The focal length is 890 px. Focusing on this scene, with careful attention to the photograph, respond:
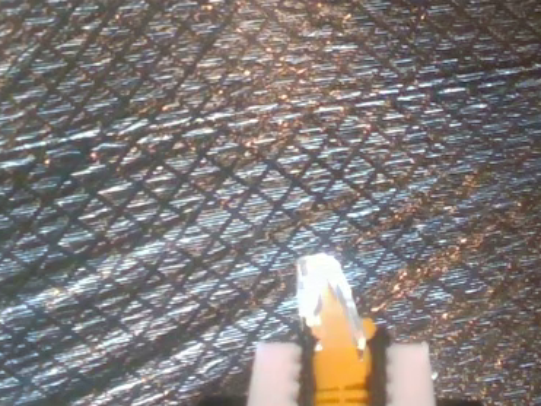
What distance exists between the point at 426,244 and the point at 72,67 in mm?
116

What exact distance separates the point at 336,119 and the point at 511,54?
58 mm

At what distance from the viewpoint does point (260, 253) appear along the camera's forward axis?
0.267 meters

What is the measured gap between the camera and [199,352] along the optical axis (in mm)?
269

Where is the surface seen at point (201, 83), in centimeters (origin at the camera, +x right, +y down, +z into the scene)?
(-2.0, -3.5, 26.1)

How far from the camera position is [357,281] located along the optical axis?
270 mm

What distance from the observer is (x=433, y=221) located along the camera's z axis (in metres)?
0.270

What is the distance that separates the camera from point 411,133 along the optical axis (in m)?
0.266

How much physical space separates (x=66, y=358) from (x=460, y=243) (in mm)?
121

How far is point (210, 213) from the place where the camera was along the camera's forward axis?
0.868ft

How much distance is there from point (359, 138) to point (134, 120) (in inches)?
2.59

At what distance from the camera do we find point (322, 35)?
0.857ft

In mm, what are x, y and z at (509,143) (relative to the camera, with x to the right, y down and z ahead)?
(74, -18, 269)

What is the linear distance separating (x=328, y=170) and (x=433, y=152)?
0.108 feet

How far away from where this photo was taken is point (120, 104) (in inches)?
10.22

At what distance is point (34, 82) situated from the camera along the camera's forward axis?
0.843 ft

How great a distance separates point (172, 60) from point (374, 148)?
6.4 cm

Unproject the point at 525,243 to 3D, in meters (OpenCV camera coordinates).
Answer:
(0.080, 0.013, 0.272)
